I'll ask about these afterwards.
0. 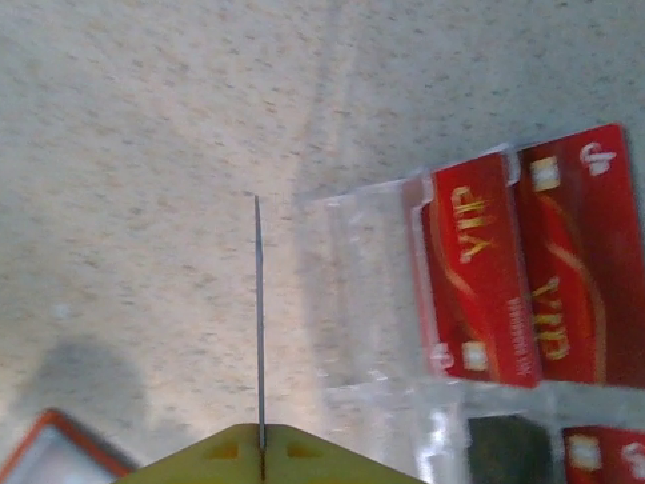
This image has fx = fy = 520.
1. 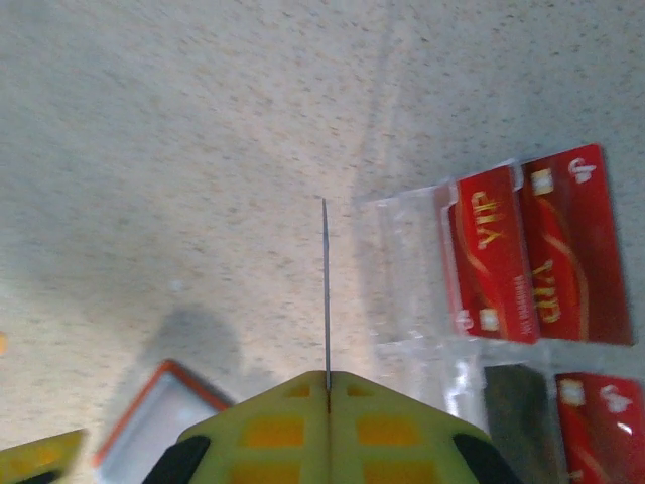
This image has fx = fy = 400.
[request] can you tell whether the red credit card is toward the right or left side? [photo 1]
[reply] right
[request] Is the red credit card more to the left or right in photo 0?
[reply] right
